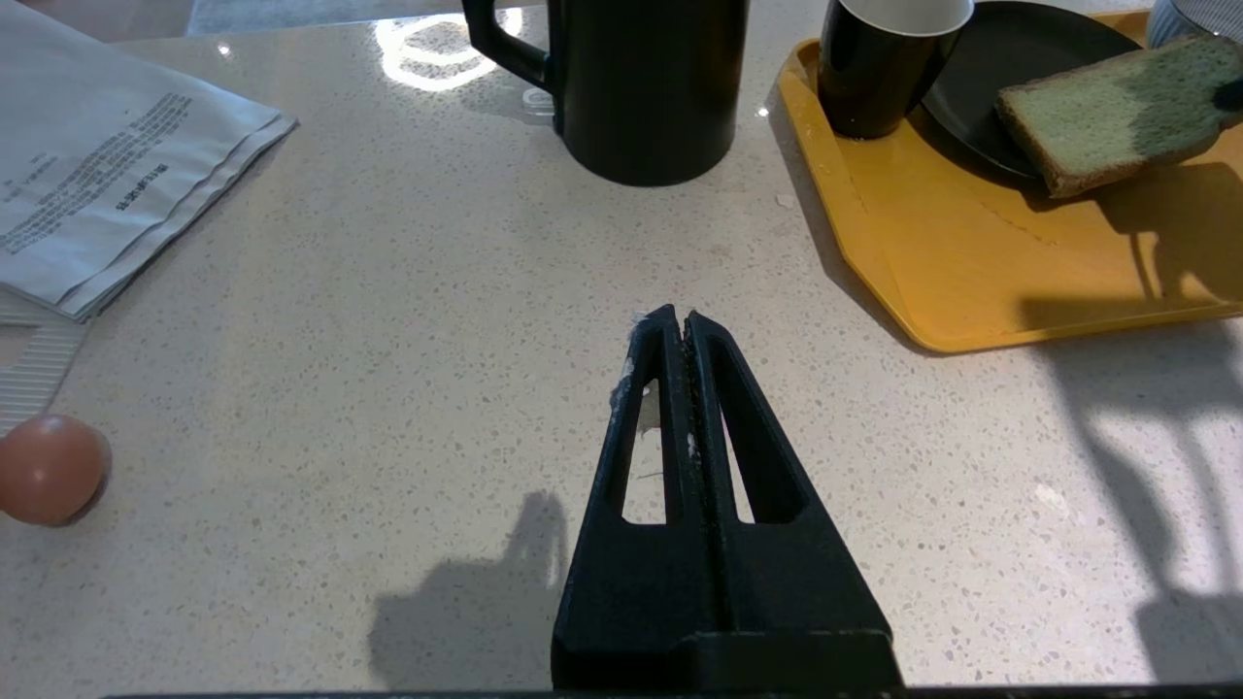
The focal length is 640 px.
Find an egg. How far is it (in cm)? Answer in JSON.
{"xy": [49, 469], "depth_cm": 32.4}
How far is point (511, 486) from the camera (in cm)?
35.0
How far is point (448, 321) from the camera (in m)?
0.40
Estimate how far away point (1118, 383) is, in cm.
38.6
